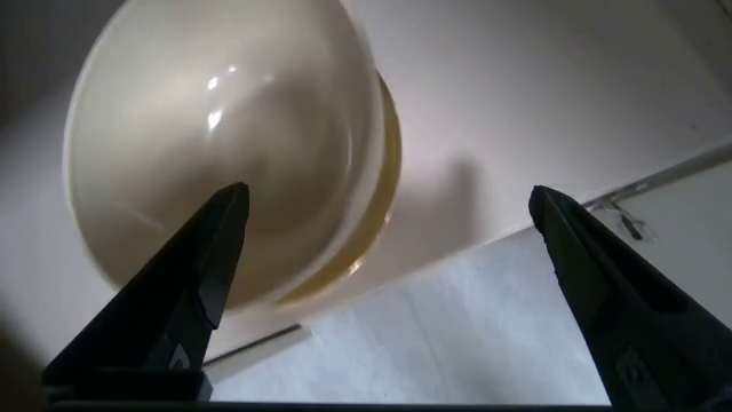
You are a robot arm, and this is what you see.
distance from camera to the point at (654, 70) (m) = 0.158
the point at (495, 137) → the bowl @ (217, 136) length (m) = 0.136
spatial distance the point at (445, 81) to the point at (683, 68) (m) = 0.097
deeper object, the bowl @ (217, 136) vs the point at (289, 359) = point at (289, 359)
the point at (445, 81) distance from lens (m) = 0.190
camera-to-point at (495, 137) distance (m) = 0.179
